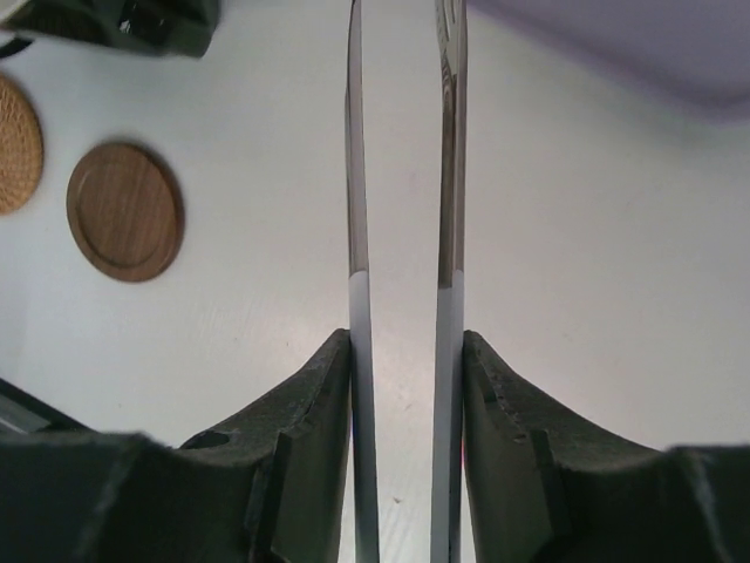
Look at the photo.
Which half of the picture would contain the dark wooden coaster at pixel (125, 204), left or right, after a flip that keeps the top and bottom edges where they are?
right
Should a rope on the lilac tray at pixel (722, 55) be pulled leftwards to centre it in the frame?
yes
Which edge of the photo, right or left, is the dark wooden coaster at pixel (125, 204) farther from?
right
